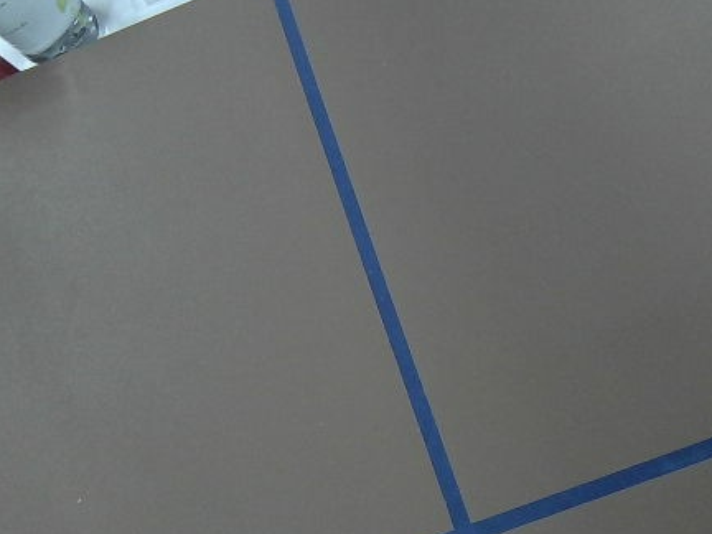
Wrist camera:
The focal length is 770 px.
> In this picture, how far from the camera is pixel (106, 366), in mm? Leave out the unit.
498
> At what distance from the camera does pixel (145, 290) appear, in mm? Leave out the unit.
504
> How far is it from pixel (121, 167) over to pixel (625, 506), in mm? Leave out the unit.
383
> the depth at pixel (625, 506), in mm? Leave out the unit.
414
> So how far away from us is pixel (665, 71) in this picture, in mm? Leave out the unit.
465
> Estimate the distance from the camera to pixel (121, 167). In mm, please. Leave out the unit.
529
